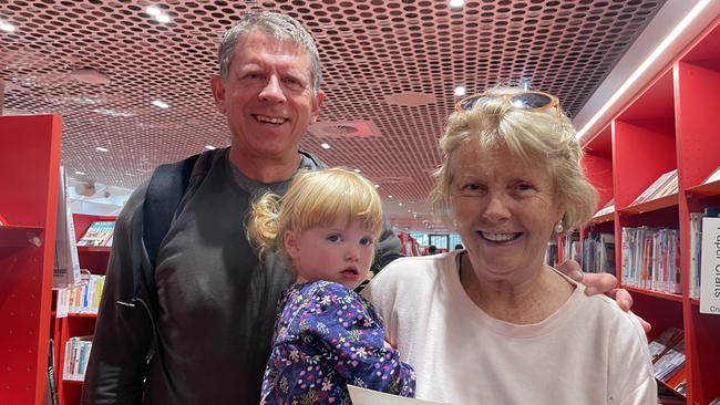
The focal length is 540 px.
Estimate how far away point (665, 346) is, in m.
3.840
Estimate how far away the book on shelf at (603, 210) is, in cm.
491.0
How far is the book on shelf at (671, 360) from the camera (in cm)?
345.1
